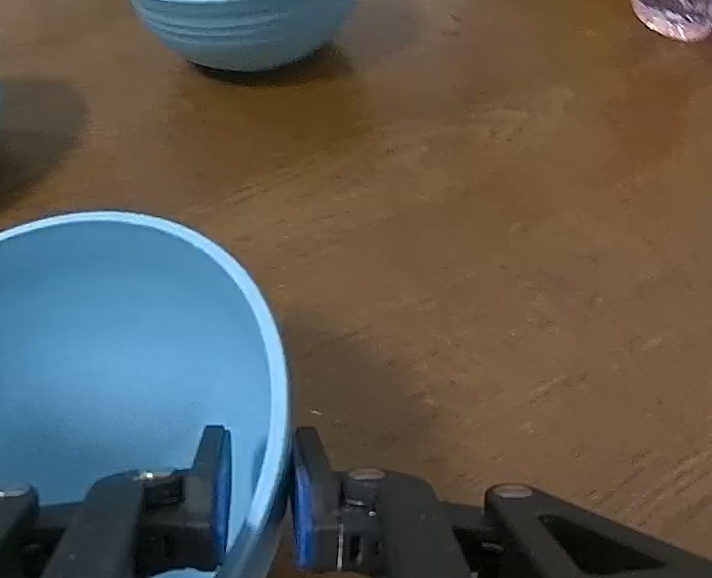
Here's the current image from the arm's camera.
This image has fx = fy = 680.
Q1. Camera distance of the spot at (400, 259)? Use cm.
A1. 30.7 cm

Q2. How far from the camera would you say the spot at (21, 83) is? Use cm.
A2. 41.5 cm

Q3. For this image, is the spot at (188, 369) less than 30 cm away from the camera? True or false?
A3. True

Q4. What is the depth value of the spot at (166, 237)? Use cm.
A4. 17.0 cm

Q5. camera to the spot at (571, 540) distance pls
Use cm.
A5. 8.3 cm

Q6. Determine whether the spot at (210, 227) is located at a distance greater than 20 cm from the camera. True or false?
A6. True

